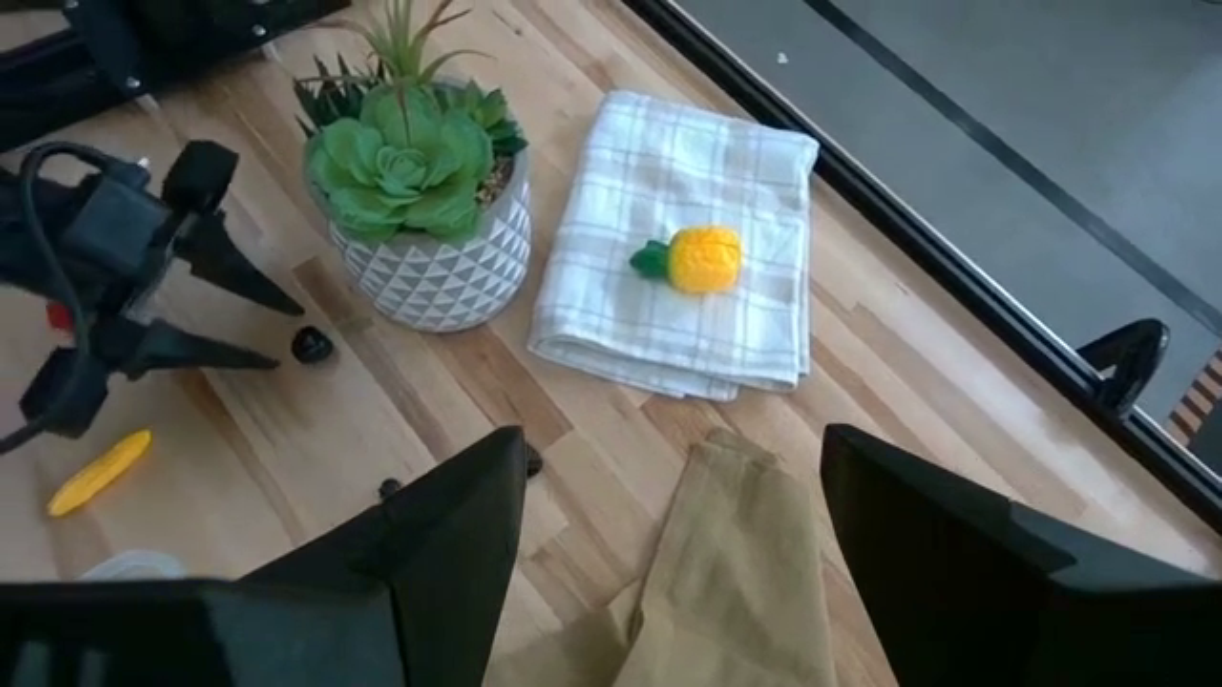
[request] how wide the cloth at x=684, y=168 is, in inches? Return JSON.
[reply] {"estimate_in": 7.9}
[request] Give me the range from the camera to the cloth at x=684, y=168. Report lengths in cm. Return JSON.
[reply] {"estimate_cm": 51.7}
